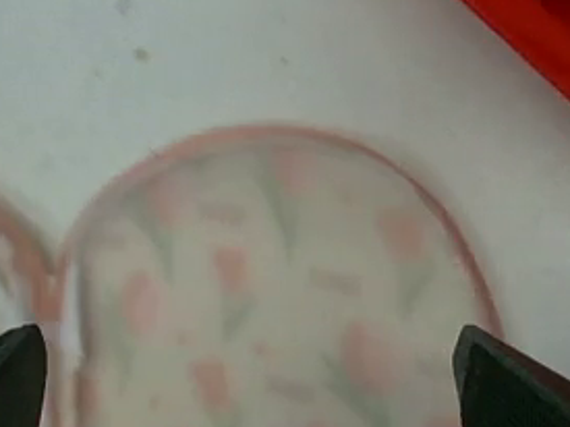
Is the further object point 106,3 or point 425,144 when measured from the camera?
point 106,3

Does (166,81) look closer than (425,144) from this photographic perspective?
No

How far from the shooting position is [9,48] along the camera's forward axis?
1.339ft

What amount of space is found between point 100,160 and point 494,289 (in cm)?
18.8

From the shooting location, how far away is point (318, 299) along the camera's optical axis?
0.339 meters

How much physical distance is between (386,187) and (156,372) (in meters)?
0.131

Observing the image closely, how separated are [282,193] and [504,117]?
0.313ft

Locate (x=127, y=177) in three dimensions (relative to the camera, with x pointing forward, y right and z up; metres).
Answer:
(0.377, -0.073, 0.017)

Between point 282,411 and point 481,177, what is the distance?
126 mm

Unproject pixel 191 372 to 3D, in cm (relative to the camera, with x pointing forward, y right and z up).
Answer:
(35.7, -4.1, -7.0)

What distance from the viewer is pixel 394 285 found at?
12.93 inches

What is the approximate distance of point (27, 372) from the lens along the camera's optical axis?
0.135 meters

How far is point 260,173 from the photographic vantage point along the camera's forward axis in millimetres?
353

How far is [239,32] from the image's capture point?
362 mm

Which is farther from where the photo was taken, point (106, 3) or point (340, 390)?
point (106, 3)

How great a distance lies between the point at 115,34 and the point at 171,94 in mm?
44

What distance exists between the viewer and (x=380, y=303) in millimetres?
330

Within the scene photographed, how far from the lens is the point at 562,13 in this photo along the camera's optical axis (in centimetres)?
30.7

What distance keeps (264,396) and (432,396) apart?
0.071 metres

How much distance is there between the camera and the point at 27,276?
15.36 inches

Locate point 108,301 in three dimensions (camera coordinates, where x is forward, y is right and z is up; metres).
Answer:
(0.375, -0.082, -0.041)
